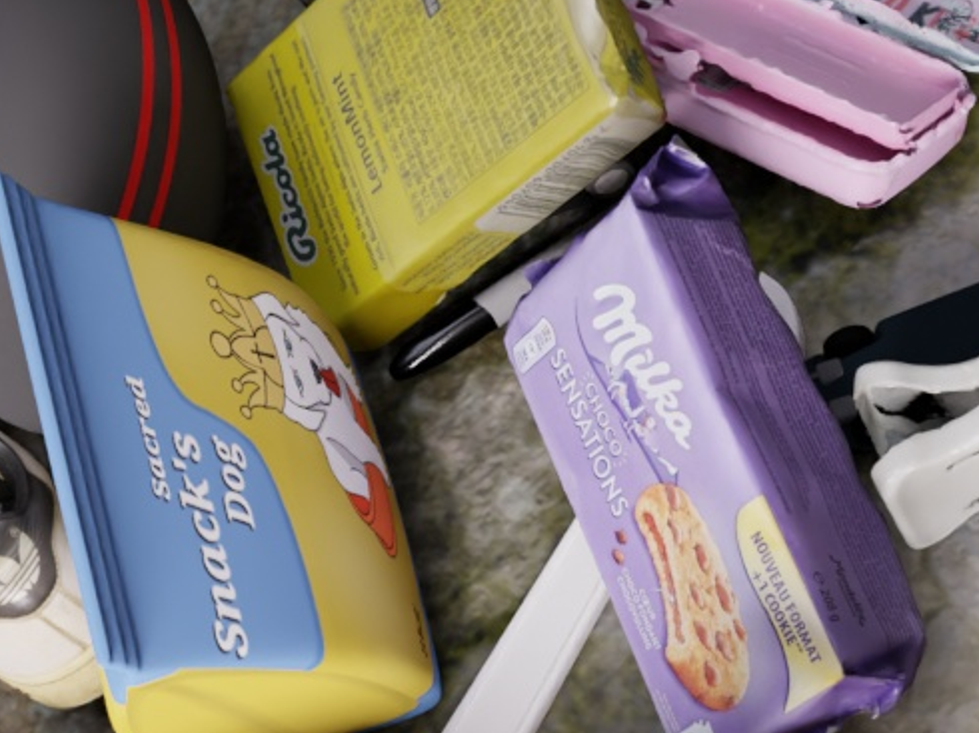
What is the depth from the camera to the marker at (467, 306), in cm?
73.0
